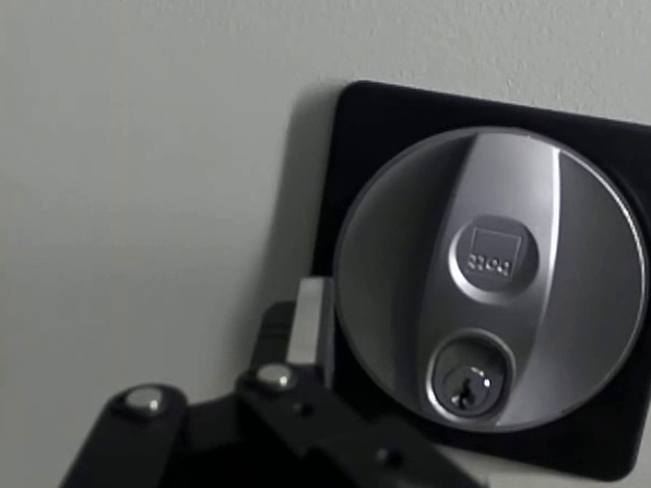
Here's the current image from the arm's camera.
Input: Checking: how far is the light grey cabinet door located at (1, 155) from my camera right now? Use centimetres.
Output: 20.5
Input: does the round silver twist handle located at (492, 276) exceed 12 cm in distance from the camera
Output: Yes
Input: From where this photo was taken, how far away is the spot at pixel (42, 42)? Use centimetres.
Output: 19.8
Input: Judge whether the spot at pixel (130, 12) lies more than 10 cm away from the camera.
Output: Yes
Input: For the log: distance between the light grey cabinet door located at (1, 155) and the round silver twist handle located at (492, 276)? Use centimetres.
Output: 13.4
